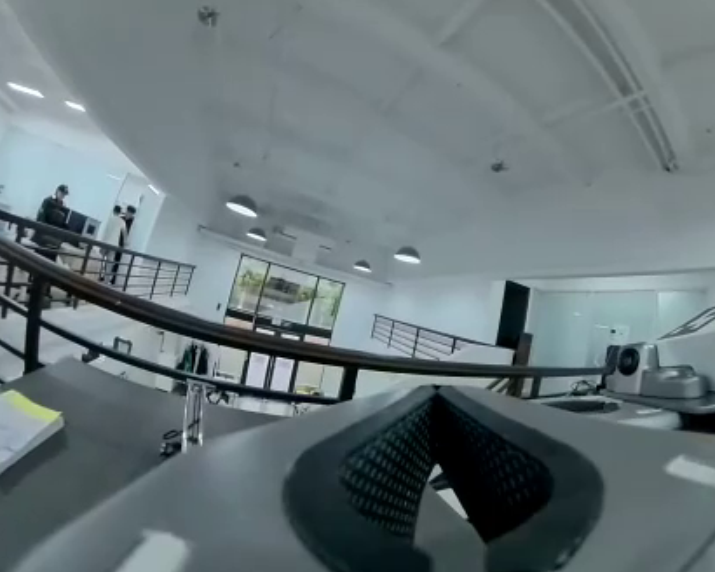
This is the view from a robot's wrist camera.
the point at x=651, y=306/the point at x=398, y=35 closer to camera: The point at x=398, y=35
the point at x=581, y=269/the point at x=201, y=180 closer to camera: The point at x=581, y=269
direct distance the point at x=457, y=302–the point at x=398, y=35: 16ft
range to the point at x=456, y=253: 17ft
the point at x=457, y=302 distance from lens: 18ft
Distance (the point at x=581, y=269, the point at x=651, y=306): 7ft
